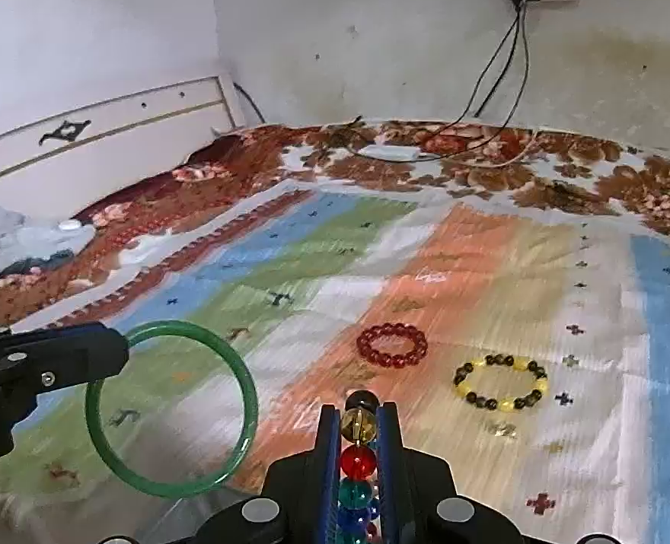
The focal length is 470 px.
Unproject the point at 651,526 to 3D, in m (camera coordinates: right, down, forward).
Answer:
(0.210, 0.167, 0.225)

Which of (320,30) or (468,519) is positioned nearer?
(468,519)

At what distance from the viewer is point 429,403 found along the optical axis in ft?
1.24

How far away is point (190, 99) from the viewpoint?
1278 mm

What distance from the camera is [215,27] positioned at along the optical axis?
1.34 metres

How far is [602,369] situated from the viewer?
0.38 meters

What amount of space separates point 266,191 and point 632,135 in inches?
33.96

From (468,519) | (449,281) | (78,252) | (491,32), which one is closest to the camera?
(468,519)

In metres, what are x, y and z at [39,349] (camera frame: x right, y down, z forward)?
(-0.103, 0.025, 0.138)

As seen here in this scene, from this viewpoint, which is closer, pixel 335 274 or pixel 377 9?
pixel 335 274

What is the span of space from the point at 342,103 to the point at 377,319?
940mm

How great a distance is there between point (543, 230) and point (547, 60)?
0.54m

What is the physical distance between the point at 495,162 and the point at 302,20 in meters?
0.70

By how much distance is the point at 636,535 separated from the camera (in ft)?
0.73

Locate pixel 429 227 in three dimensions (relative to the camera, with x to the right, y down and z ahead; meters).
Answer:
(0.148, -0.072, 0.724)

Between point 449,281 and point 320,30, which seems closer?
point 449,281

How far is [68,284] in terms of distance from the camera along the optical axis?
0.64 m

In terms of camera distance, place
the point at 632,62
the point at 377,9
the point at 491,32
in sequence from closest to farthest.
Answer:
the point at 632,62
the point at 491,32
the point at 377,9

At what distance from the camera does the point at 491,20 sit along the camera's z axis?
38.43 inches

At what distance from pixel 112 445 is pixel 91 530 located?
0.09m

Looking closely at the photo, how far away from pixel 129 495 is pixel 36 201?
855mm

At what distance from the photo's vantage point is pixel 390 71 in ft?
3.83

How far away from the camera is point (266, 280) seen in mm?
608
